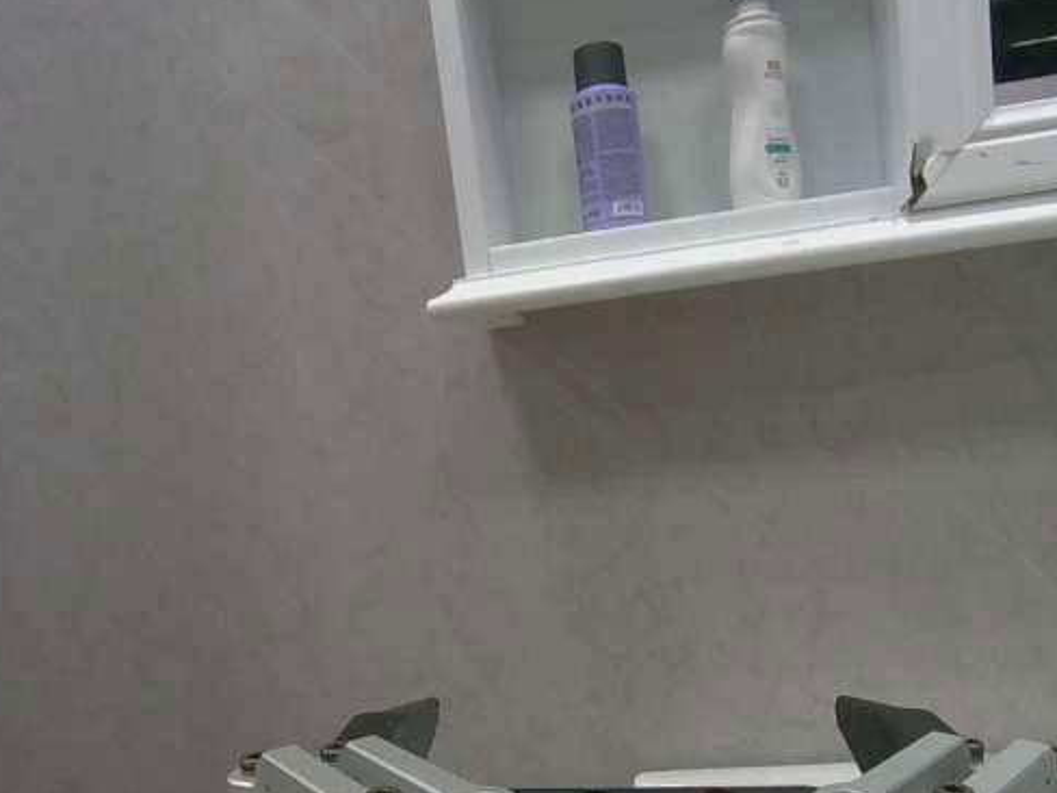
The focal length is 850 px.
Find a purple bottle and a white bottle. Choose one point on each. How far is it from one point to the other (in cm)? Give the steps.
Purple bottle: at (603, 105), depth ≈ 55.9 cm
White bottle: at (767, 170), depth ≈ 56.2 cm
Difference across the image ≈ 11.7 cm
Depth difference = 56.2 - 55.9 = 0.3 cm
Straight-line distance = sqrt(difference across the image^2 + depth difference^2) = sqrt(11.7^2 + 0.3^2) = 11.7 cm
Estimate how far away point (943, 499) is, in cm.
60.6
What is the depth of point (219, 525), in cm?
70.0
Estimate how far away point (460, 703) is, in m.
0.701
